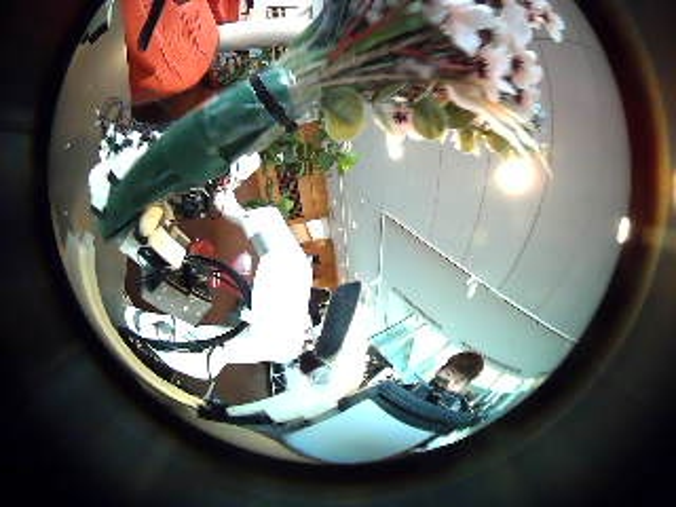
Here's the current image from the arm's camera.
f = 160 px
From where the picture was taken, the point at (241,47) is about 1966mm away.
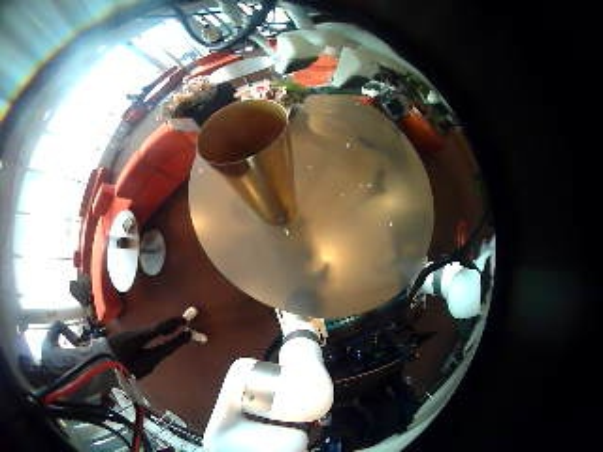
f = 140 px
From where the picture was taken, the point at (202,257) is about 1372mm away.
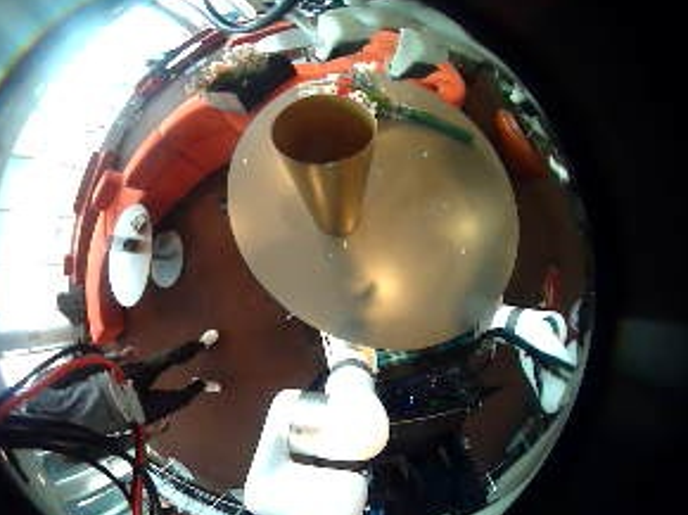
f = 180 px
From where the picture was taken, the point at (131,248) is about 684mm away.
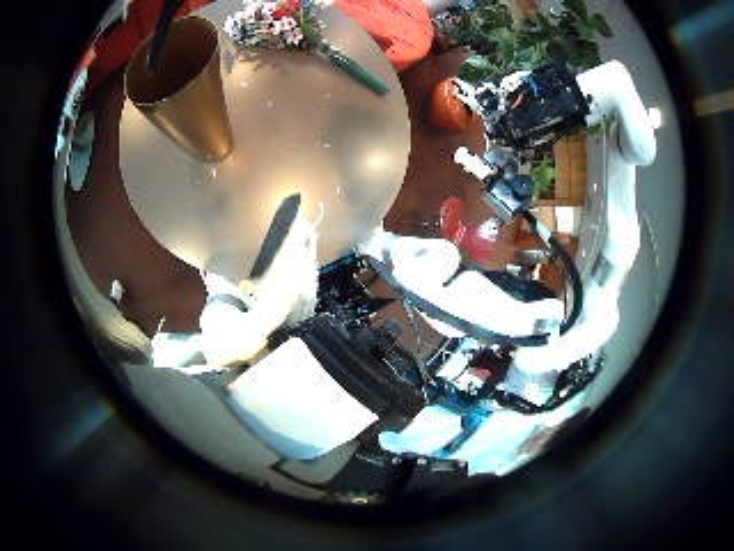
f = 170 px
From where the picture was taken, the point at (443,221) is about 1408mm away.
